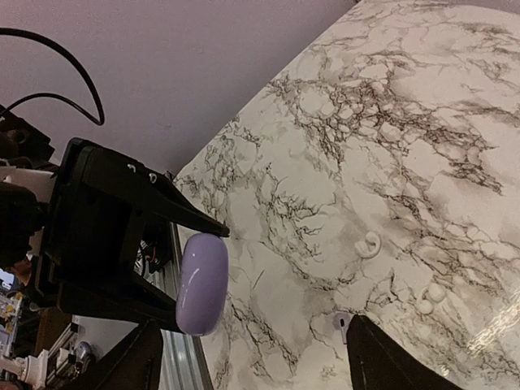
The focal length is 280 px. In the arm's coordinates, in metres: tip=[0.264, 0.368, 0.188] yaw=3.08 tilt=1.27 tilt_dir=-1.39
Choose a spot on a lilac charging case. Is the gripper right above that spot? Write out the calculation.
Lilac charging case: at (201, 300)
Going straight down, the gripper lands at: (380, 359)
Gap right in the picture ≈ -0.018 m
Gap up in the picture ≈ 0.015 m
Picture right, in the arm's axes = (cos(yaw), sin(yaw)) = (cos(3.08), sin(3.08)) = (-0.998, 0.062)
Picture up, in the arm's axes = (-sin(yaw), cos(yaw)) = (-0.062, -0.998)
Move = gap right * picture right + gap up * picture up = -0.018 * (-0.998, 0.062) + 0.015 * (-0.062, -0.998) = (0.017, -0.016) m
New position = tip + move = (0.264, 0.368) + (0.017, -0.016) = (0.281, 0.352) m
Length of the move = sqrt(0.017^2 + (-0.016)^2) = 0.023 m
Lined up (within 0.02 m)? 0.023 >= 0.02, so no
